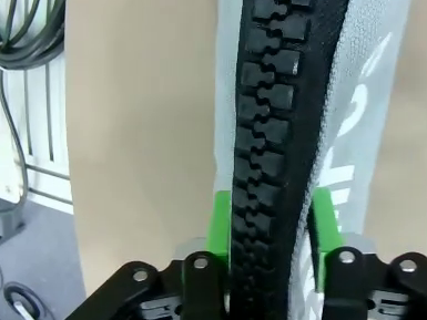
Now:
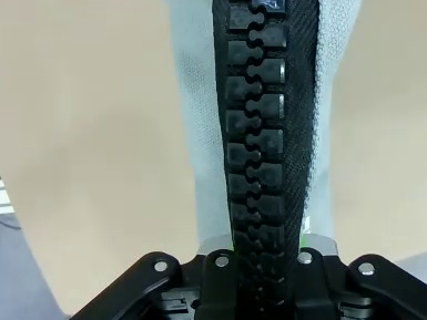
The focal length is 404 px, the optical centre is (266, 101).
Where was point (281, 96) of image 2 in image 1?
moved
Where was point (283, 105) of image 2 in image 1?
moved
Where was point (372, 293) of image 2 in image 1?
on the gripper
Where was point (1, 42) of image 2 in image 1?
out of view
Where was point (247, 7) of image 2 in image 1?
moved
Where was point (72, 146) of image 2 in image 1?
hidden
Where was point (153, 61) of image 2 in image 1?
out of view
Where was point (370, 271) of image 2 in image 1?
on the gripper
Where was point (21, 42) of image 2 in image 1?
out of view
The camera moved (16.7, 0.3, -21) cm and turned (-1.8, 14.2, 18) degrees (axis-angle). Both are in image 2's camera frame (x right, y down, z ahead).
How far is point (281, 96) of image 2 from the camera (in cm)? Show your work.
Same point in image 1: it moved, so can't triangulate
Depth ≈ 8.4 cm
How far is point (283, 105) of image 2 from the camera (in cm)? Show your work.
Same point in image 1: it moved, so can't triangulate
Depth ≈ 8.5 cm
